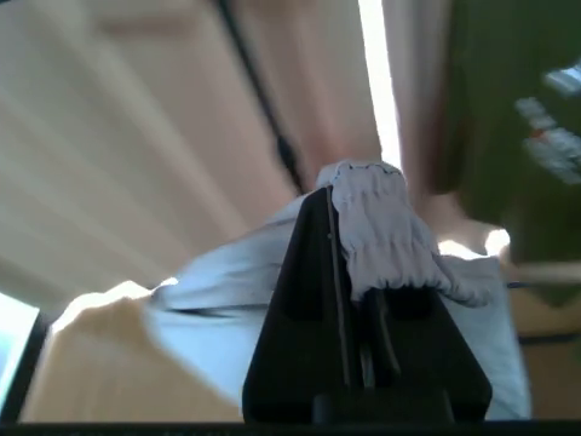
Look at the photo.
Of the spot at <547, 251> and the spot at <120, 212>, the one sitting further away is the spot at <120, 212>.
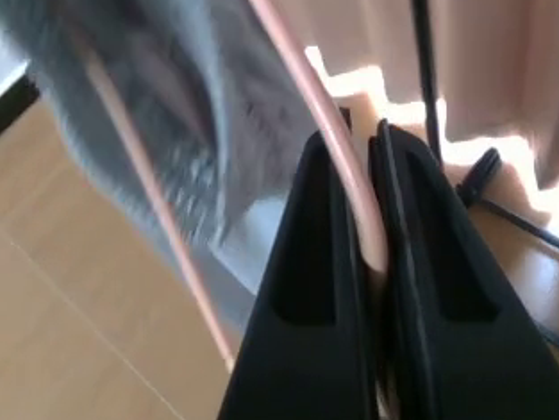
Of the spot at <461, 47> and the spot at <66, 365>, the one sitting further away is the spot at <66, 365>.
